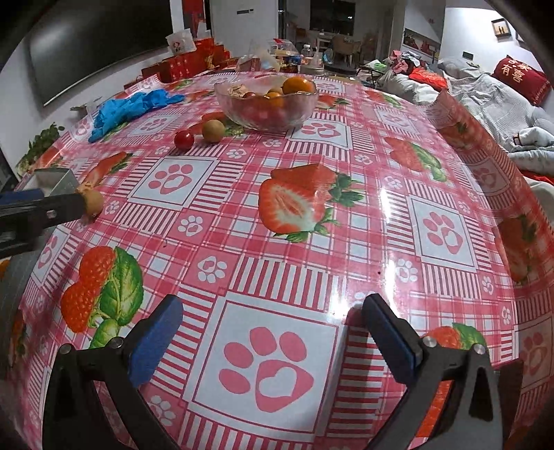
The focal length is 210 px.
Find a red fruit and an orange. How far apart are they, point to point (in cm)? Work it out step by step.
Red fruit: pixel (289, 208), depth ~ 15.4 cm
Orange: pixel (295, 85), depth ~ 21.2 cm
Difference in the image plane ~ 16.6 cm
Depth difference = 21.2 - 15.4 = 5.8 cm
Total distance = sqrt(difference in the image plane**2 + depth difference**2) = sqrt(16.6**2 + 5.8**2) = 17.6 cm
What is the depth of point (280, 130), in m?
0.22
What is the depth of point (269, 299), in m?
0.12
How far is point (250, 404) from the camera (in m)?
0.08
